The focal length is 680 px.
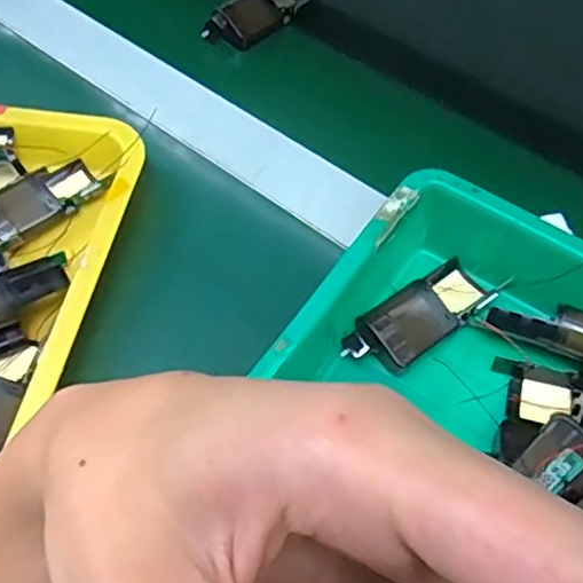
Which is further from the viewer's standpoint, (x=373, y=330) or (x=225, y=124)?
(x=225, y=124)

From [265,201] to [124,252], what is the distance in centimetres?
9.9

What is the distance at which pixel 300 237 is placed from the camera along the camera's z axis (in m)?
0.44

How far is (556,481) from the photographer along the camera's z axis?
0.972ft

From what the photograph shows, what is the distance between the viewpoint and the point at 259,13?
0.54 m

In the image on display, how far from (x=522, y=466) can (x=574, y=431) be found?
2.8 cm

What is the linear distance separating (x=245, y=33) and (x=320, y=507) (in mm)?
487

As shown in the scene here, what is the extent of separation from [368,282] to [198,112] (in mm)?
210

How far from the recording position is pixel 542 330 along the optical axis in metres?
0.35

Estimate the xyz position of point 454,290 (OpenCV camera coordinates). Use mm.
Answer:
(92, -1, 388)

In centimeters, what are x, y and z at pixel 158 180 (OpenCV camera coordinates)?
(-9.1, -7.6, 46.6)

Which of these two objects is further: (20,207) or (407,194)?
(20,207)

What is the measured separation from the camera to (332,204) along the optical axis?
45.6cm

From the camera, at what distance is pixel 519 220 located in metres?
0.36

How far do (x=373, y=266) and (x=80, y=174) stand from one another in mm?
224

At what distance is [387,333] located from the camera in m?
0.37

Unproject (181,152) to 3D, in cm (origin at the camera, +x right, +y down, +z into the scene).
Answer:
(-7.7, -9.7, 47.6)

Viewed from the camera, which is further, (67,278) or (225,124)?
(225,124)

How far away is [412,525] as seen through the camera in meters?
0.10

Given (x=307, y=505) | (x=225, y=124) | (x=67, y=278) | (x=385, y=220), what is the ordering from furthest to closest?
(x=225, y=124)
(x=67, y=278)
(x=385, y=220)
(x=307, y=505)

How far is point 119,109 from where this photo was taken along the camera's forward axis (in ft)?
1.65

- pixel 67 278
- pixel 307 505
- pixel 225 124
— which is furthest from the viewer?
pixel 225 124

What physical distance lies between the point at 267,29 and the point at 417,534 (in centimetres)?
51.1
